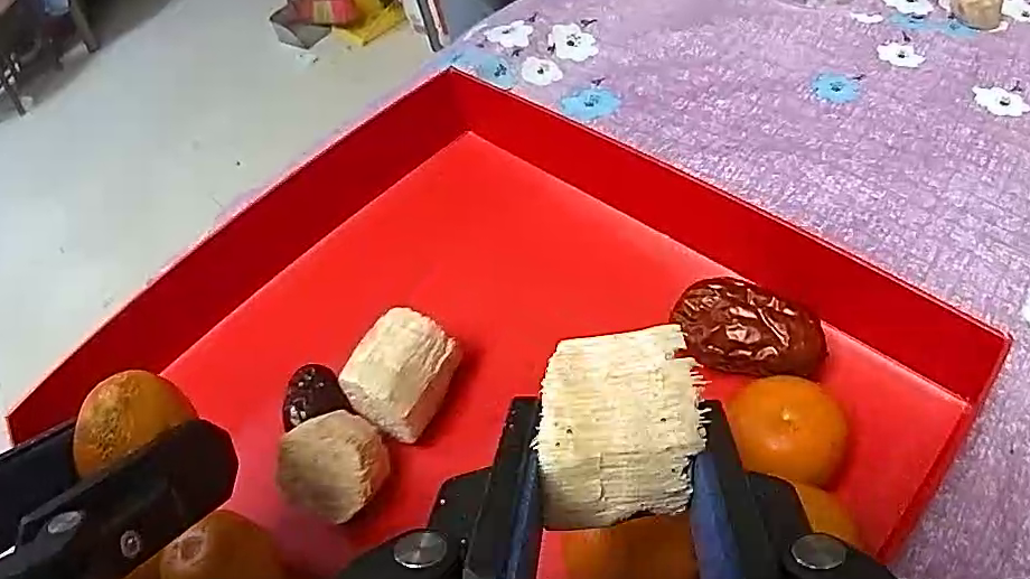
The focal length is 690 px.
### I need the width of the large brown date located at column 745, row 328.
about 1.0 in

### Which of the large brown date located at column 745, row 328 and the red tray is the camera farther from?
the red tray

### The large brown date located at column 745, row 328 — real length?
about 1.7 in

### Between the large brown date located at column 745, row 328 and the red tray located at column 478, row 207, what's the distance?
about 4.9 in

